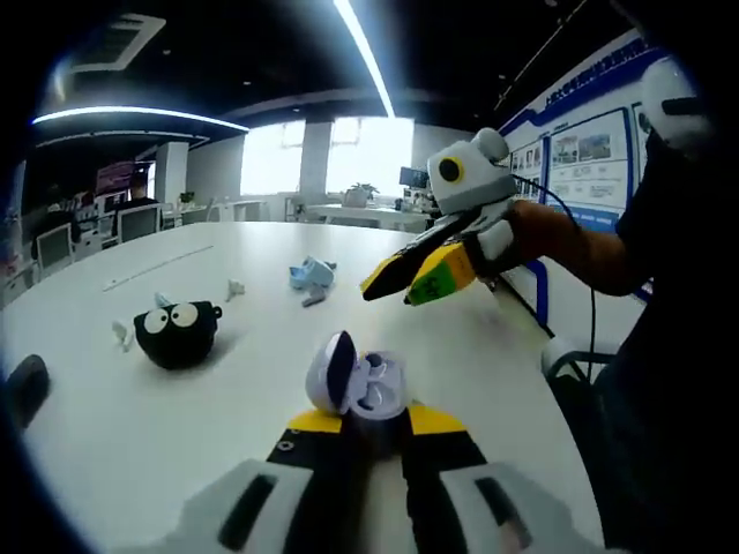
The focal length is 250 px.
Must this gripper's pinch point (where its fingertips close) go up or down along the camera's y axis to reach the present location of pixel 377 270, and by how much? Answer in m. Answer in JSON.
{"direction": "up", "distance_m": 0.067}

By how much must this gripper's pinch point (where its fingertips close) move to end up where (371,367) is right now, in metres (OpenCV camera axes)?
(0.000, -0.015, -0.012)

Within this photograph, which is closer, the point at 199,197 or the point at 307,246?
the point at 307,246

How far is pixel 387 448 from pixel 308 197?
5.07 m

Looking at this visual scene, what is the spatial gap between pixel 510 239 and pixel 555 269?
83.69 inches

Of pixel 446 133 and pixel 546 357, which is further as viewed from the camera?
pixel 446 133

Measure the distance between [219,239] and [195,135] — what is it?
246.88 inches

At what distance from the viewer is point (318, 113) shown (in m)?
3.84

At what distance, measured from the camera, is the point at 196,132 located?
141.90 inches

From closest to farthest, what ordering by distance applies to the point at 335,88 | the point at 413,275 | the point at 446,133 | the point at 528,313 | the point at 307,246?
the point at 413,275 < the point at 307,246 < the point at 528,313 < the point at 335,88 < the point at 446,133

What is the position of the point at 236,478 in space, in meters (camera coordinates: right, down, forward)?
(-0.041, 0.054, 0.046)

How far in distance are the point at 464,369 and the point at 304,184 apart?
5.11m

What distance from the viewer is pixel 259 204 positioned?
4.14 m

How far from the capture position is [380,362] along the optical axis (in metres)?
0.12

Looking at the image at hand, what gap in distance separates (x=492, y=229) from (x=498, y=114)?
4.43 metres

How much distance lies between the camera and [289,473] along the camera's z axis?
0.169 feet

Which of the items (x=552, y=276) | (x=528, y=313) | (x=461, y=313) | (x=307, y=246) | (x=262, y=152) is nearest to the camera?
(x=461, y=313)

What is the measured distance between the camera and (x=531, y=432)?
0.350 ft

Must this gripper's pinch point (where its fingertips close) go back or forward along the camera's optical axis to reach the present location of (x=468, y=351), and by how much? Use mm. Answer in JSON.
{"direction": "forward", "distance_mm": 64}

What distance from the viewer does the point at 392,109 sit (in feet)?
10.89

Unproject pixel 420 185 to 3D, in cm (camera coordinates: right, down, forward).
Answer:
(78.8, -186.8, 391.2)

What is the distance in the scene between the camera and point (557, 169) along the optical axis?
1.59 metres

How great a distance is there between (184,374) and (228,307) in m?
0.11

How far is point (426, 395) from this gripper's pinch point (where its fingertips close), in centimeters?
4.1

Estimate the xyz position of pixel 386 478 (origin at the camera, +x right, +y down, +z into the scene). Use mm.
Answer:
(5, 84, 86)

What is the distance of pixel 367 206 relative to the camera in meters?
2.48

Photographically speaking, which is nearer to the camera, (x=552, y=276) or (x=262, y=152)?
(x=552, y=276)
